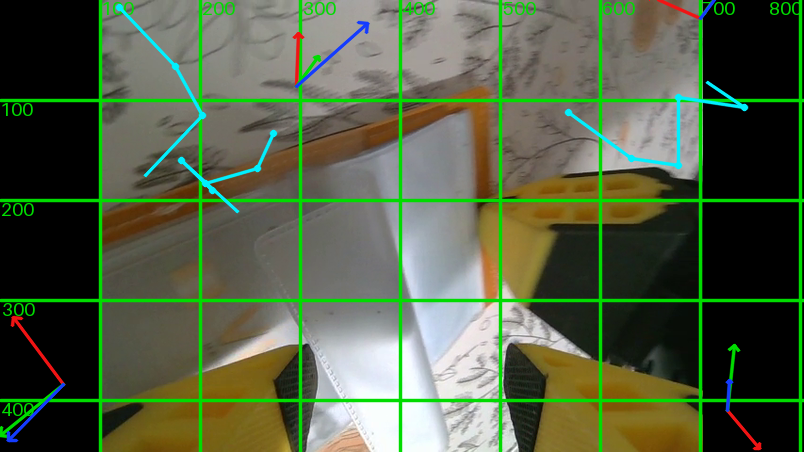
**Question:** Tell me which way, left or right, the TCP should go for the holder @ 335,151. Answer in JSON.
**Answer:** {"value": "left"}

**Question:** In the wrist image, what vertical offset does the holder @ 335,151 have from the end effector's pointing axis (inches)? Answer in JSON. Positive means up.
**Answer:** {"up_in": 2}

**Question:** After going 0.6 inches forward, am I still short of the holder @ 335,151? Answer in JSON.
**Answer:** {"value": true}

